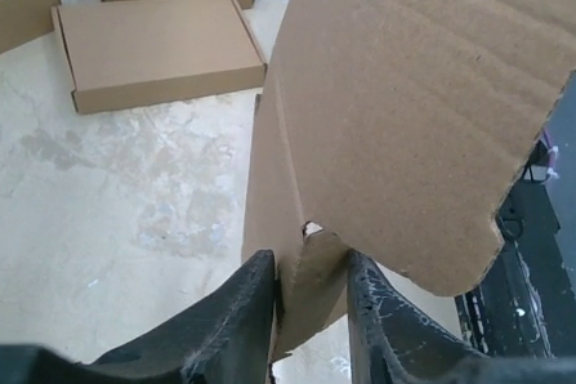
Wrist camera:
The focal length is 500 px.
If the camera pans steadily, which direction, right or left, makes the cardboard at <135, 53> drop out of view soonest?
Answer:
right
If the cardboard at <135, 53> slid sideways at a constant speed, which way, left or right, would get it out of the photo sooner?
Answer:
left
